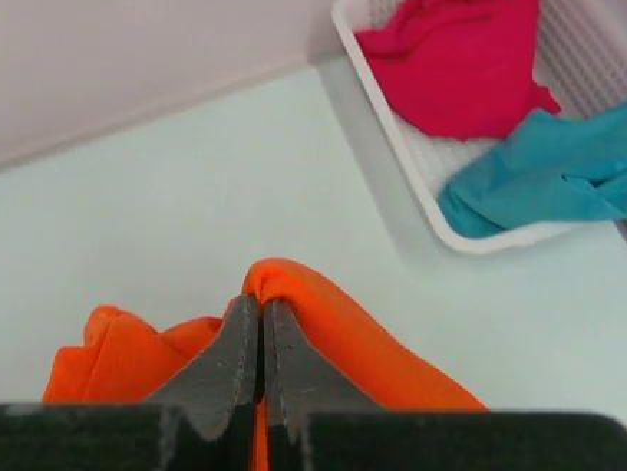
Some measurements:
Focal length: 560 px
What is the distance between the camera and the basket at (383, 112) in cm? Answer in JSON.
Answer: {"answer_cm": 57.1}
I need to know which is nearer the camera, the point at (613, 160) or the point at (5, 342). Answer in JSON.
Answer: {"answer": "point at (613, 160)"}
Looking at this photo, what's the depth of the point at (386, 305) in cm? Answer in JSON.
Answer: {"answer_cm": 59.5}
